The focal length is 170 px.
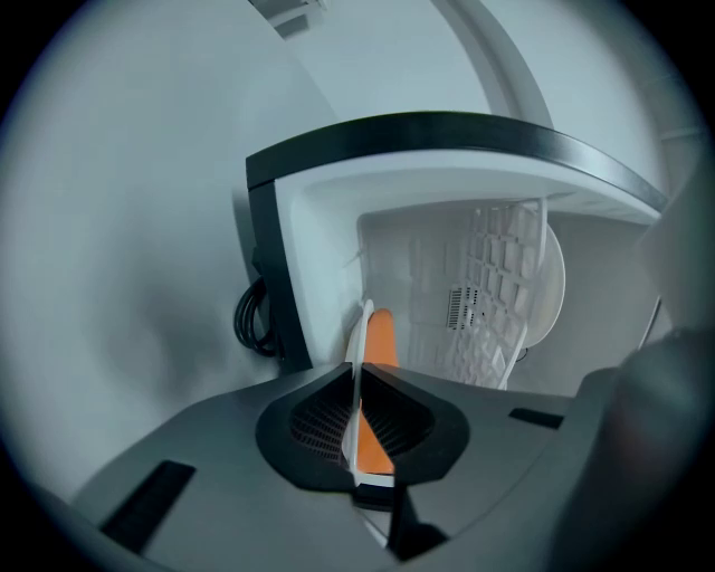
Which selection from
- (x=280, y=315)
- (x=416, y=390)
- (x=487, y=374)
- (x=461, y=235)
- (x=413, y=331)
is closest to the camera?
(x=416, y=390)

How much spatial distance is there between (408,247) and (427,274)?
58 mm

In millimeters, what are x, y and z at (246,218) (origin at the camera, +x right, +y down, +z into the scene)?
(-93, -55, 123)

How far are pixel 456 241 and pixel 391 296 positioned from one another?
0.480 feet

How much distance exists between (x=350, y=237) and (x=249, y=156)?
0.118 metres

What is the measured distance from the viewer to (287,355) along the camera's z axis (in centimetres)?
11.8

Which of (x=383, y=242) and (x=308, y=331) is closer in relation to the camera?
(x=308, y=331)

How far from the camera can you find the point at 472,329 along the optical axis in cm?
21.9

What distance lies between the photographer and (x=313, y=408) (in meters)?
0.060

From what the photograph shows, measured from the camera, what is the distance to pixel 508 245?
0.419 ft

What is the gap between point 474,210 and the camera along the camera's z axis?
0.633ft

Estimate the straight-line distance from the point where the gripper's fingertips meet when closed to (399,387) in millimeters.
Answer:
43

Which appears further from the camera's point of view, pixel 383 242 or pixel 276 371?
pixel 383 242

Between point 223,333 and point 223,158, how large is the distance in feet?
0.443

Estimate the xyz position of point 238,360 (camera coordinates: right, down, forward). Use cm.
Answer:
(-9.2, 6.1, 11.0)

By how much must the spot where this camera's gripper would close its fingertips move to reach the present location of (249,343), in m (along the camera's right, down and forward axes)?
(-0.091, -0.006, 0.005)

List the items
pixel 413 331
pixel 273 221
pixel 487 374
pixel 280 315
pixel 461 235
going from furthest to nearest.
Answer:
pixel 413 331, pixel 461 235, pixel 487 374, pixel 280 315, pixel 273 221

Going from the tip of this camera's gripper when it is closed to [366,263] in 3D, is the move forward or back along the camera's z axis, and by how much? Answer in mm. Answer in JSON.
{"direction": "forward", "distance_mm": 151}

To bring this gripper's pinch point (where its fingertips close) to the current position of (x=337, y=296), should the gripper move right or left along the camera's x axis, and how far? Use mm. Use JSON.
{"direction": "left", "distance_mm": 23}

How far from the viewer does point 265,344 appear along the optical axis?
0.132 m

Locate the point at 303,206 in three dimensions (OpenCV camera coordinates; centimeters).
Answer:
(-2.9, -4.3, 8.6)

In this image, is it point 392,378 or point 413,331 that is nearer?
point 392,378

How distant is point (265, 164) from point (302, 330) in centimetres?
10.2

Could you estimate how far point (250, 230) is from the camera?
12.8cm

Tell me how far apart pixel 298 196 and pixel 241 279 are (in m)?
0.084

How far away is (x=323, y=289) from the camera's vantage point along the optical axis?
119 mm

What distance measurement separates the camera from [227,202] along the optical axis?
10.4 cm
